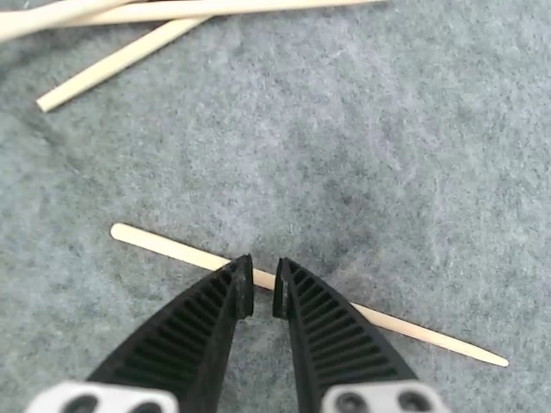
Input: From the camera's point of view, which is nearer: the point at 41,374 or the point at 176,135? Reply in plain English.
Output: The nearer one is the point at 41,374.
Input: distance camera the lone chopstick at 164,243
In cm, please. Round it. Reply in plain English.
Output: Roughly 14 cm from the viewpoint.
Input: Is the point at 42,93 or the point at 207,53 the nearer one? Reply in plain English.
Output: Pretty sure it's the point at 42,93.
Input: Who's farther from the camera here, the point at 74,126 or the point at 447,188? Reply in plain English.
Output: Looks like the point at 447,188.
